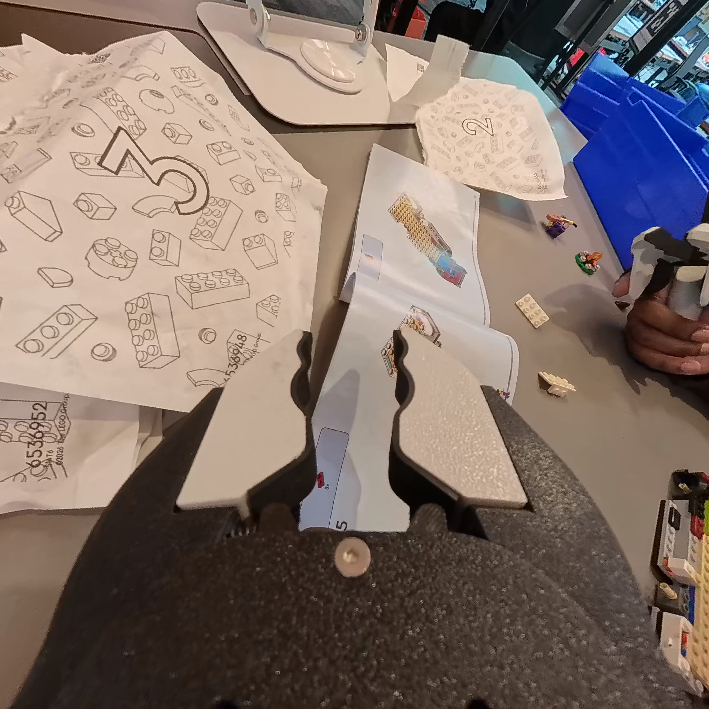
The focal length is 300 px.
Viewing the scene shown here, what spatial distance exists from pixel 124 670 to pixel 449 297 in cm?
24.5

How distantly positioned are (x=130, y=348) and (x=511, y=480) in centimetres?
13.5

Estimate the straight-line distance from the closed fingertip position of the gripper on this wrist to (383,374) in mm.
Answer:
41

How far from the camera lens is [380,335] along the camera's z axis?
175mm

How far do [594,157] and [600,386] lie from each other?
42.3 centimetres

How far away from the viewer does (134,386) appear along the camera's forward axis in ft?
0.377

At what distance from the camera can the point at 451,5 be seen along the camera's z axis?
161.2cm

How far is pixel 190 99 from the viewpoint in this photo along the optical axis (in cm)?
15.4

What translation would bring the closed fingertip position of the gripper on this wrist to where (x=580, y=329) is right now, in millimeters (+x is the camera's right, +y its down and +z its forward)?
(246, -17, 178)

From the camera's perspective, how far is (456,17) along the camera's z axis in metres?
1.645

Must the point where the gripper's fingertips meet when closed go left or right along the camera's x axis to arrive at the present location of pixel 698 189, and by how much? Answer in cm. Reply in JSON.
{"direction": "right", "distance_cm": 41.0}

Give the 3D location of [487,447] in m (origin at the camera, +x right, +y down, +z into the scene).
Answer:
(0.033, 0.023, 0.073)

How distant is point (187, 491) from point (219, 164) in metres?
0.156

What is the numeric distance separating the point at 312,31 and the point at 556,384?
1.527 ft

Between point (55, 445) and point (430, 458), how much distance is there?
0.141 metres

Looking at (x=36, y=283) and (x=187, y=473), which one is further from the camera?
(x=36, y=283)

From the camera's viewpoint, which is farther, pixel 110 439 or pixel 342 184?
pixel 342 184

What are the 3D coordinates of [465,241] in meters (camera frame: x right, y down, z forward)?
(0.111, -0.113, 0.298)

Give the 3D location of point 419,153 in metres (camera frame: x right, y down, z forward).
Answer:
(0.075, -0.230, 0.340)

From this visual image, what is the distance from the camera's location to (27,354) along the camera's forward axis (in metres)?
0.096

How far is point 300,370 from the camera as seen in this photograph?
99mm

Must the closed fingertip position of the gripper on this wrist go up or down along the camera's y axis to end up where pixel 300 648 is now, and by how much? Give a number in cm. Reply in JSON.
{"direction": "down", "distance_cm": 5.0}

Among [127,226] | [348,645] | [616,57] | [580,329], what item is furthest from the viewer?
[616,57]

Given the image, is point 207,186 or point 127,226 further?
point 207,186

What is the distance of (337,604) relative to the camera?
4.4 cm

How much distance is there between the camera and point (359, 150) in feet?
0.983

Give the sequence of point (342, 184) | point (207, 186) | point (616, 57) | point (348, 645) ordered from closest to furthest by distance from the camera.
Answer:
point (348, 645), point (207, 186), point (342, 184), point (616, 57)
